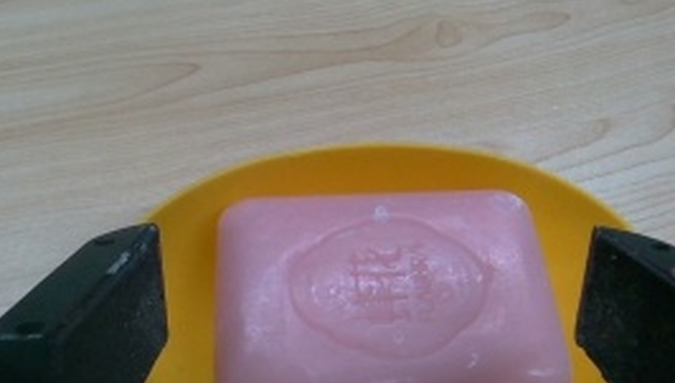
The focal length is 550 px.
- Is the shallow yellow-orange plastic dish near (201,209) less than 30 cm out from the lens? Answer yes or no.
- yes
- Is the spot at pixel (407,29) less than 19 cm out from the lens? Answer yes or no.
- no
- Is the spot at pixel (112,290) less than 20 cm out from the lens? Answer yes or no.
- yes
